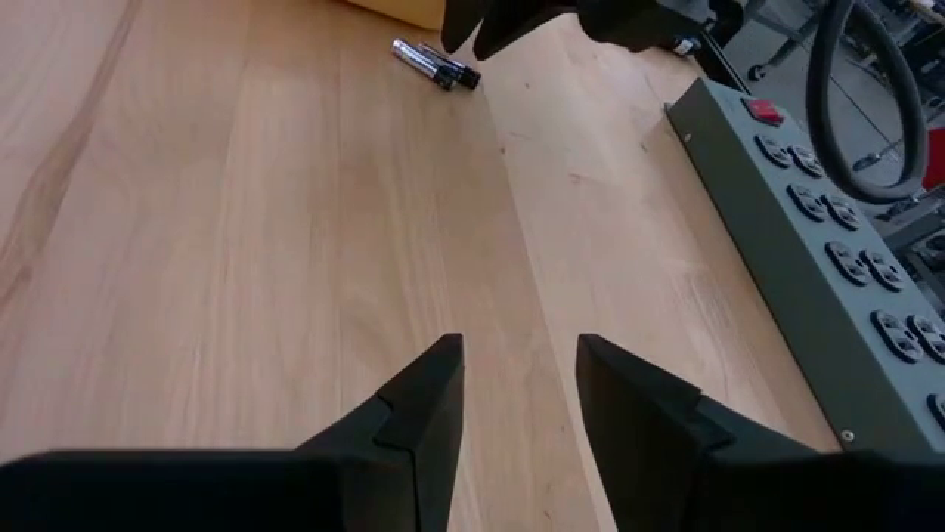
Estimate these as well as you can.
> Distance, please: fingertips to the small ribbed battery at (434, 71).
I'd put it at 0.231 m.
